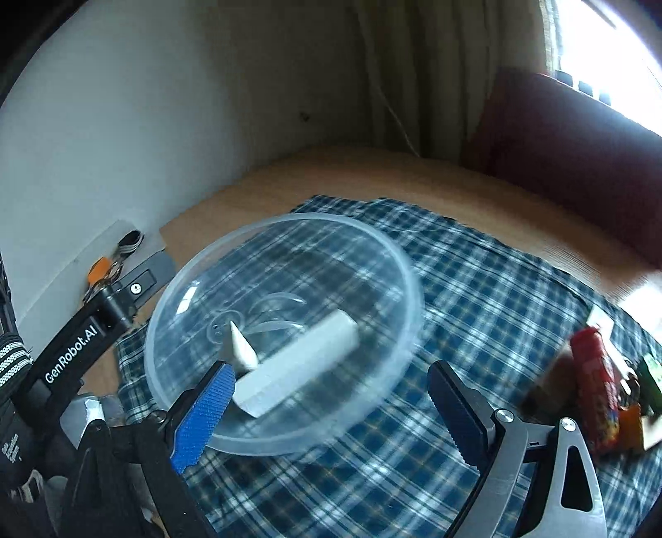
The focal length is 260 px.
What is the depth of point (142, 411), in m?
0.162
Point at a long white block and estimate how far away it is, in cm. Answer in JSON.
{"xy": [302, 364], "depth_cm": 15.7}
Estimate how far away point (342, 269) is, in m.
0.247
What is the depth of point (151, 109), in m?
0.320
